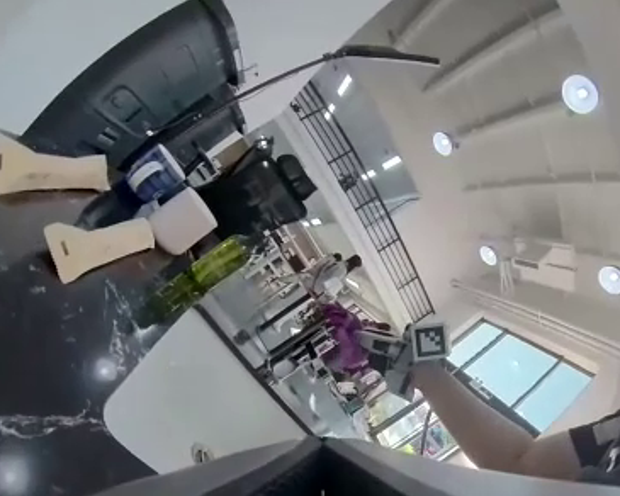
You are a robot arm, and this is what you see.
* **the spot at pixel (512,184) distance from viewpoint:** 4.44 m
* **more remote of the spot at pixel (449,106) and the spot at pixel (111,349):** the spot at pixel (449,106)
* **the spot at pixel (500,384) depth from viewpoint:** 3.74 m
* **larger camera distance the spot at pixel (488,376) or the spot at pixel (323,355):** the spot at pixel (488,376)
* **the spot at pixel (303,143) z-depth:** 5.42 m
